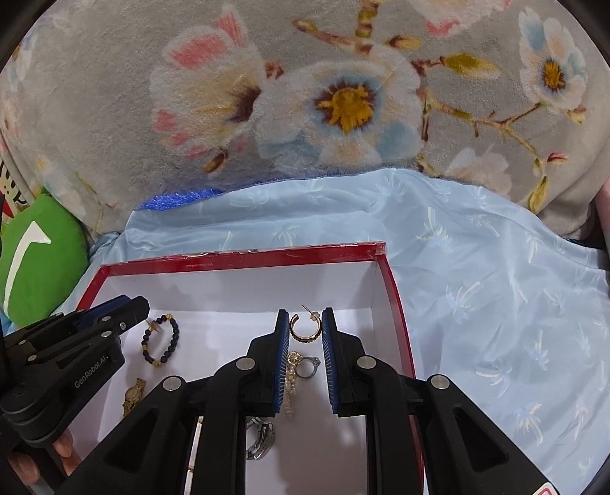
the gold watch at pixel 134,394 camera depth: 18.1 centimetres
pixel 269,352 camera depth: 8.6 centimetres
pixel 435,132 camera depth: 25.6 centimetres
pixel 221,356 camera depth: 22.0 centimetres
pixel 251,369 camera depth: 7.3 centimetres
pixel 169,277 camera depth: 22.3 centimetres
